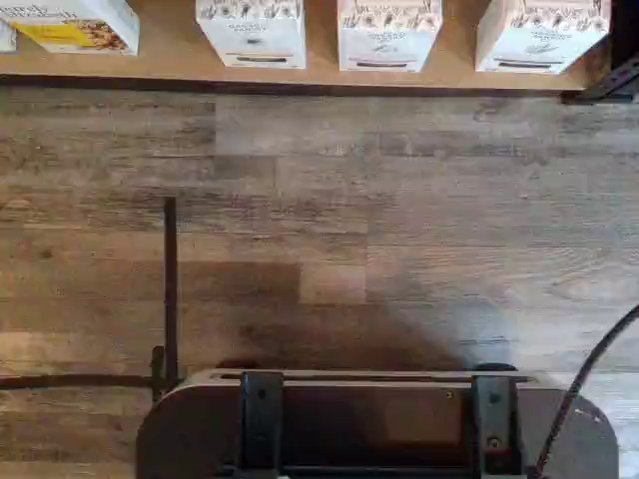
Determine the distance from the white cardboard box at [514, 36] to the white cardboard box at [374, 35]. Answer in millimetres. Approximately 170 mm
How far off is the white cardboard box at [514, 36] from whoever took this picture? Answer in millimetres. Approximately 734 mm
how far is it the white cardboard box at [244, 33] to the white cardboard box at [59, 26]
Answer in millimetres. Approximately 249 mm
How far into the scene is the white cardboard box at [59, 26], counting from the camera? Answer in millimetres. Approximately 792 mm
